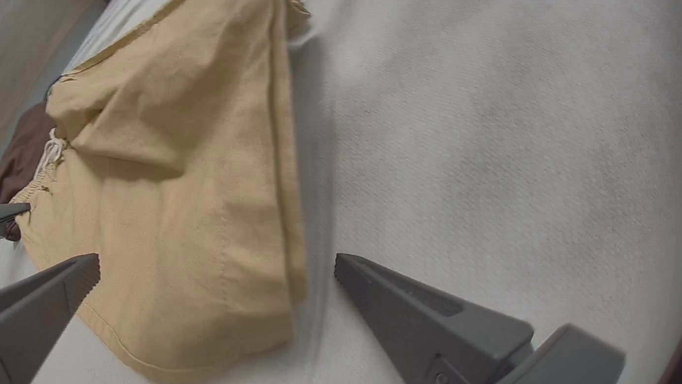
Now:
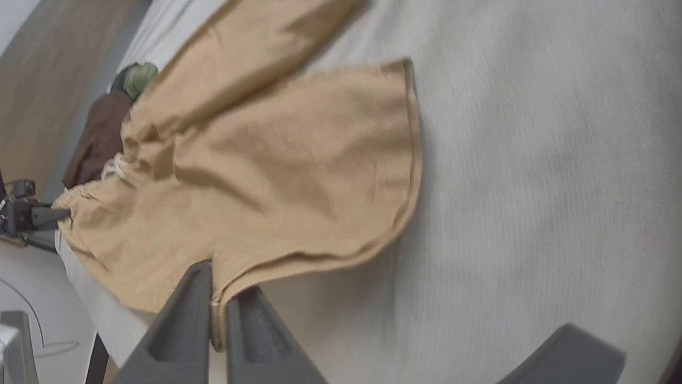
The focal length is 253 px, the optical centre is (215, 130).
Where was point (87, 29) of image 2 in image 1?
[33, 33]
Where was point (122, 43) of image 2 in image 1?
[68, 50]
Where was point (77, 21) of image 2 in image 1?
[23, 23]
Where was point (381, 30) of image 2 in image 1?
[320, 45]
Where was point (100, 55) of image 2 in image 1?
[44, 61]
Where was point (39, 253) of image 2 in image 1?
out of view
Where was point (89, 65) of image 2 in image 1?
[31, 71]
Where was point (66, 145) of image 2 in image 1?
out of view
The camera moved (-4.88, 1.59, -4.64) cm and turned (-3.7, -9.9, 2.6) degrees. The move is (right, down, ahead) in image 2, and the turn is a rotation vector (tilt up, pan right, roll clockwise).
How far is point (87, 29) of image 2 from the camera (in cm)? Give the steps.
In image 1: (33, 33)
Lens distortion: too large to triangulate
Depth ≈ 107.5 cm
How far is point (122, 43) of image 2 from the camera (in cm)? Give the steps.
In image 1: (68, 50)
Lens distortion: too large to triangulate
Depth ≈ 117.3 cm
